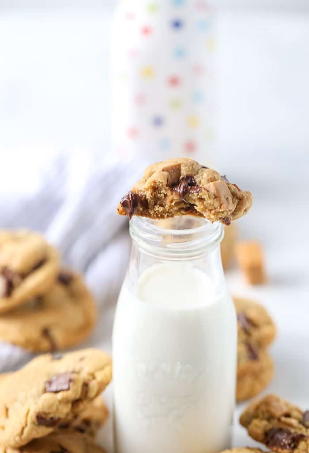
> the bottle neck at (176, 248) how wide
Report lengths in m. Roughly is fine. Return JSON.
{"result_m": 0.04}
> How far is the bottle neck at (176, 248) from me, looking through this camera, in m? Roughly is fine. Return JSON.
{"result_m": 0.49}
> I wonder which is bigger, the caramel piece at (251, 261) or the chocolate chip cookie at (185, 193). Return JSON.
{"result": "chocolate chip cookie"}
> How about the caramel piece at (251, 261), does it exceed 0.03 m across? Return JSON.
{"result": false}
